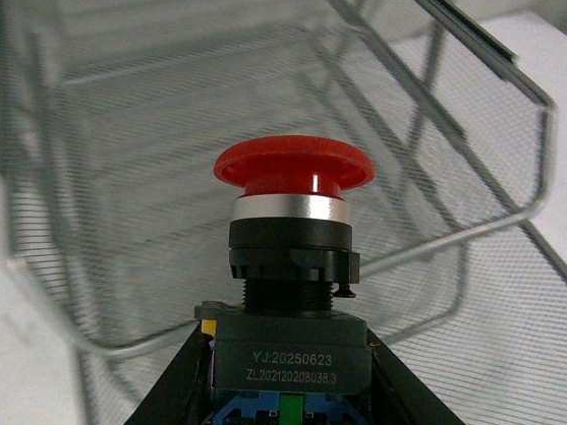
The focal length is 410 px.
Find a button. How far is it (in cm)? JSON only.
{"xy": [291, 173], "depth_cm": 8.5}
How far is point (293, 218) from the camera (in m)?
0.083
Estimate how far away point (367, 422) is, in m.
0.080
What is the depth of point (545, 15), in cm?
51.8
